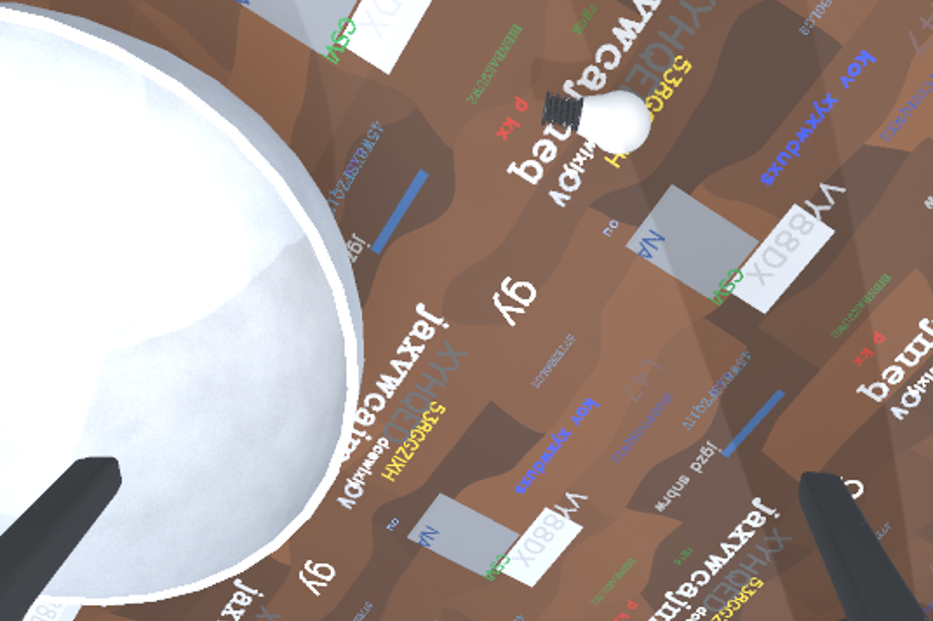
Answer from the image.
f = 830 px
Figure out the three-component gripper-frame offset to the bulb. right: 2.9 cm; up: 2.0 cm; forward: 15.6 cm
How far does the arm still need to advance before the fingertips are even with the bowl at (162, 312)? roughly 17.2 cm
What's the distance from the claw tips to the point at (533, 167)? roughly 17.5 cm
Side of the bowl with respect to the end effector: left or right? left
